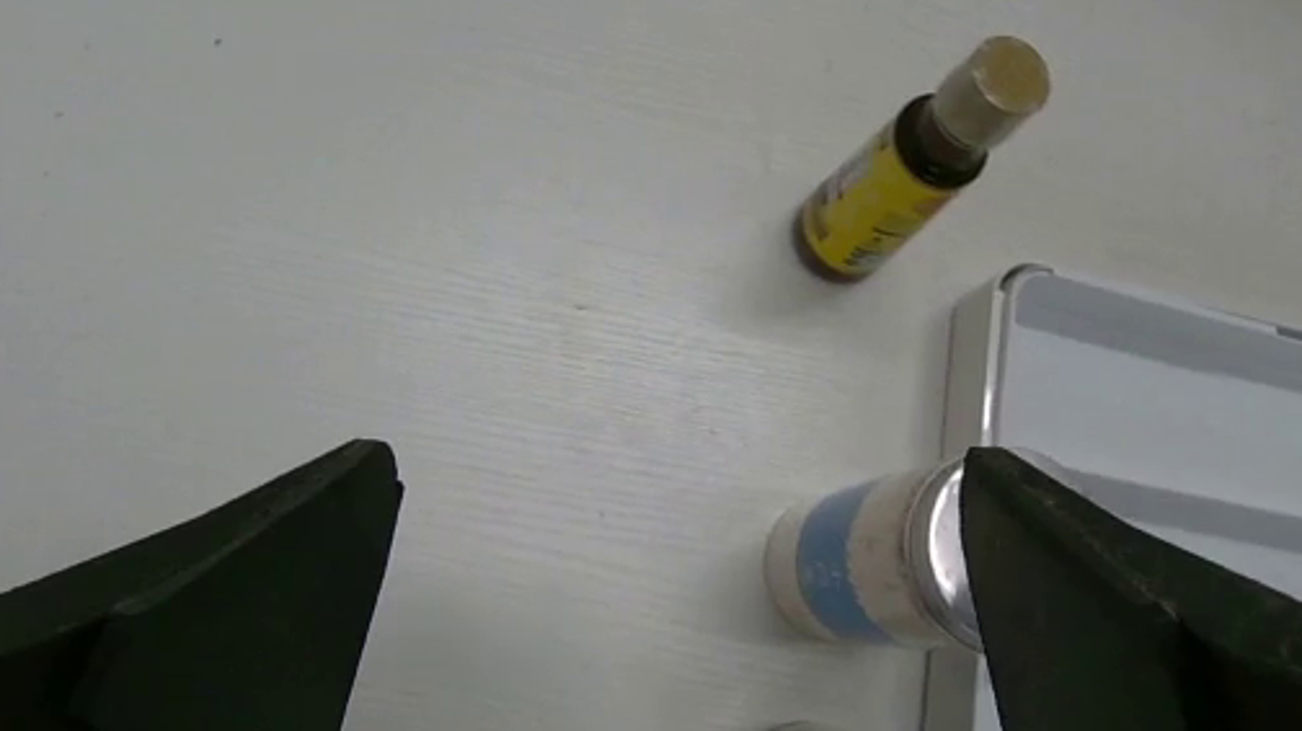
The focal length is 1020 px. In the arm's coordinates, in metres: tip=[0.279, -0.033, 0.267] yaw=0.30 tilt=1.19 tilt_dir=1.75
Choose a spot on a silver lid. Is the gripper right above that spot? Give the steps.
Silver lid: pixel (931, 523)
Spot straight below the gripper: (509, 581)
Gap right in the image ~ 0.099 m
Gap up in the image ~ 0.009 m
Image right, in the arm's axes = (cos(yaw), sin(yaw)) = (cos(0.30), sin(0.30)) = (0.955, 0.296)
Image up, in the arm's axes = (-sin(yaw), cos(yaw)) = (-0.296, 0.955)
Move = gap right * image right + gap up * image up = 0.099 * (0.955, 0.296) + 0.009 * (-0.296, 0.955) = (0.092, 0.038) m
New position = tip + move = (0.279, -0.033) + (0.092, 0.038) = (0.371, 0.005) m
Distance to move = sqrt(0.092**2 + 0.038**2) = 0.100 m
Lined up (within 0.02 m)? 0.100 >= 0.02, so no
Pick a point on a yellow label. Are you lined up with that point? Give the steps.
Yellow label: pixel (869, 202)
Spot straight below the gripper: (509, 581)
Gap right in the image ~ 0.118 m
Gap up in the image ~ 0.139 m
Image right, in the arm's axes = (cos(yaw), sin(yaw)) = (cos(0.30), sin(0.30)) = (0.955, 0.296)
Image up, in the arm's axes = (-sin(yaw), cos(yaw)) = (-0.296, 0.955)
Move = gap right * image right + gap up * image up = 0.118 * (0.955, 0.296) + 0.139 * (-0.296, 0.955) = (0.072, 0.168) m
New position = tip + move = (0.279, -0.033) + (0.072, 0.168) = (0.351, 0.135) m
Distance to move = sqrt(0.072**2 + 0.168**2) = 0.183 m
Lined up (within 0.02 m)? 0.183 >= 0.02, so no
